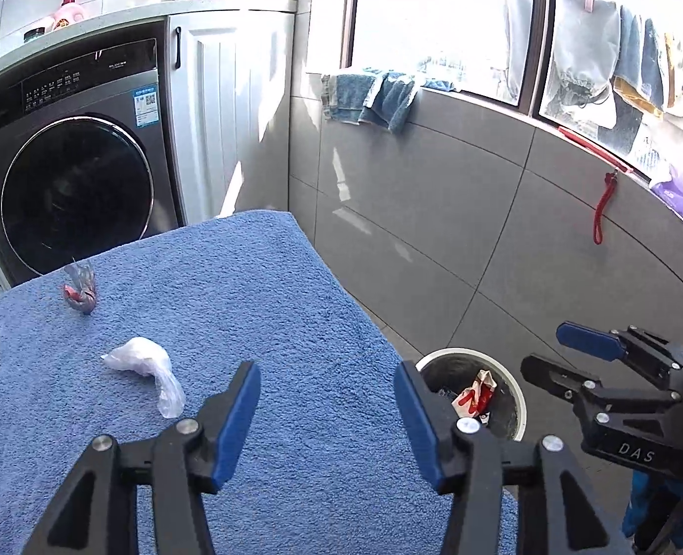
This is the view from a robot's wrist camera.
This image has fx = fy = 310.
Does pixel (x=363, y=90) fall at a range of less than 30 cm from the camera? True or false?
False

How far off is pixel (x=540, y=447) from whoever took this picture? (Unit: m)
I'd say 0.062 m.

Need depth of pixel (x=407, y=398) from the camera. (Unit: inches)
Maybe 3.9 in.

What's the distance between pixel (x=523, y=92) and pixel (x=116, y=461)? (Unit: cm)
About 79.1 cm, straight-line.

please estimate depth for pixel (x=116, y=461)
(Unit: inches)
That's 2.1 in.

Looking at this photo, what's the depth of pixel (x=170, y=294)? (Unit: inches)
Somewhere near 12.6 in.

